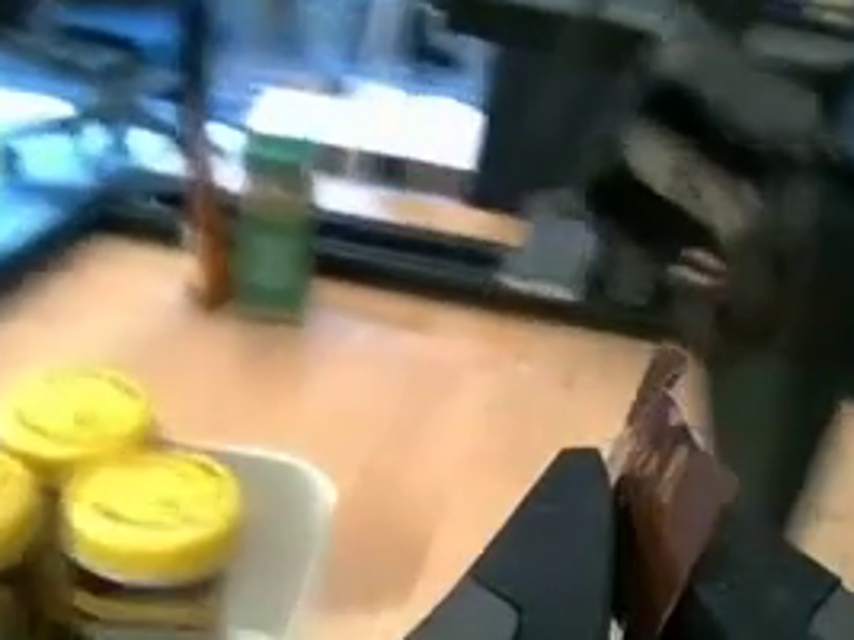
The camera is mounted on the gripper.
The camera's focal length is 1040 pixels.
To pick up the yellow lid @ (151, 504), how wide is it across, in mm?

47 mm

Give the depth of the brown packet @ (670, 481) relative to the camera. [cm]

8.7 cm

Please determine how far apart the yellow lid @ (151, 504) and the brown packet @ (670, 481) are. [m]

0.234 m

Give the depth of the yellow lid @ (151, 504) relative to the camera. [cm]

29.0 cm

